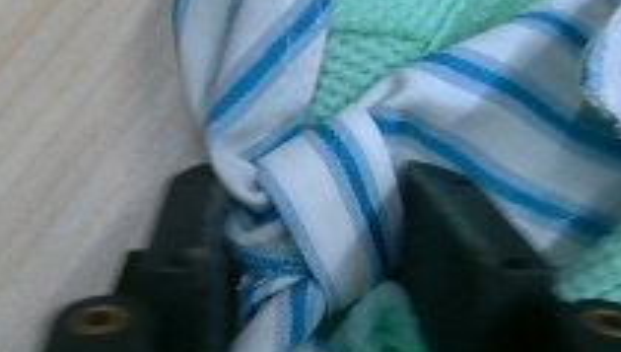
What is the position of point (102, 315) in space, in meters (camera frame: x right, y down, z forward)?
(-0.022, 0.015, 0.067)

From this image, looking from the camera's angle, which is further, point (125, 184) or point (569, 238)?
point (125, 184)

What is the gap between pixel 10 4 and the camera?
0.409 ft

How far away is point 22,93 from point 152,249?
6.2 cm

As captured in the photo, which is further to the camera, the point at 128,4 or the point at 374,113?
the point at 128,4

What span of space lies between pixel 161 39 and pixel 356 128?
55 millimetres

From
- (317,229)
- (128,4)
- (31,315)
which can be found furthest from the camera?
(128,4)

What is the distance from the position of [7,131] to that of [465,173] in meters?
0.082

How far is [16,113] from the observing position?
4.60 inches

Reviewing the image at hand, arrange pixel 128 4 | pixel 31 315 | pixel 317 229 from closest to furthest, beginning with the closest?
pixel 317 229 → pixel 31 315 → pixel 128 4

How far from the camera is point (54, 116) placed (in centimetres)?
11.8

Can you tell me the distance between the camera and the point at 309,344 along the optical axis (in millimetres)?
82

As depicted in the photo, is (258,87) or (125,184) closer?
(258,87)

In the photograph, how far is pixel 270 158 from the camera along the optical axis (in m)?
0.086

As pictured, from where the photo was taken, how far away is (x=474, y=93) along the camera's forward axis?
0.303ft

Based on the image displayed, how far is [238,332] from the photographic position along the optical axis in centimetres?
8.3

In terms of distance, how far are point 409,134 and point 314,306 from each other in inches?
1.13

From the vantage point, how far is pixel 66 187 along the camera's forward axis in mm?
113

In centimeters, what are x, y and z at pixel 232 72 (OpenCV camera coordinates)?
(-1.1, -1.5, 9.0)

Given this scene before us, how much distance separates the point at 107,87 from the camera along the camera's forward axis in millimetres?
121

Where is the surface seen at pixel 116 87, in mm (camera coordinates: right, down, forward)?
(-37, -17, 121)

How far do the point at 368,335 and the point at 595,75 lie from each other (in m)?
0.045
